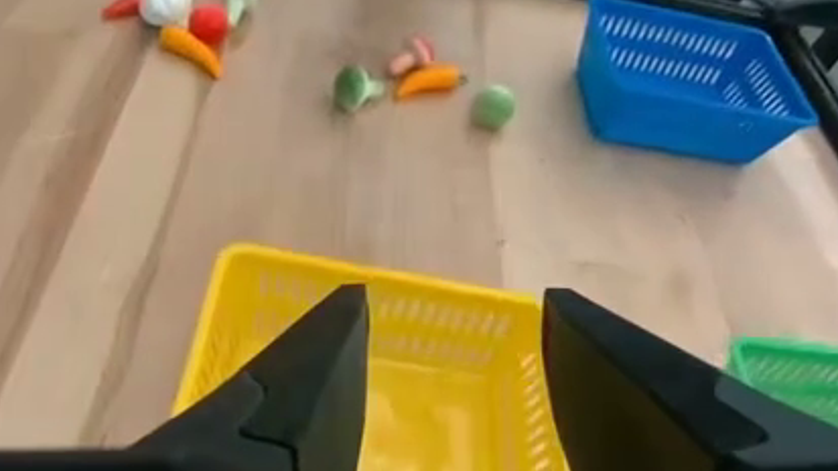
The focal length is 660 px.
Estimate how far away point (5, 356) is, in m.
0.29
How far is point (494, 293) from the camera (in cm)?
29.7
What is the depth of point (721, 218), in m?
0.45
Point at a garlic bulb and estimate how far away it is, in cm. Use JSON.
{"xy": [167, 3], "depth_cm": 43.9}
